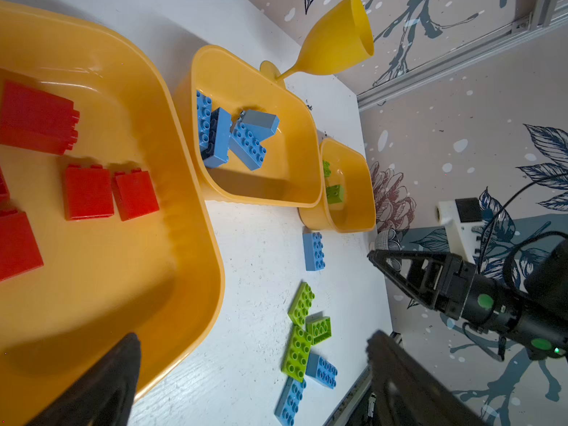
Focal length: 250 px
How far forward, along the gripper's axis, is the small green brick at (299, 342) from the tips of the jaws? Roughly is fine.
Approx. 7 inches.
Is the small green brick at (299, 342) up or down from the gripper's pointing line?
Down.
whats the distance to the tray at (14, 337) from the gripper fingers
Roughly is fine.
Approx. 7 inches.
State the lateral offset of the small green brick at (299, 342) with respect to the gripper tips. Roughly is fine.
Right: 3 inches.
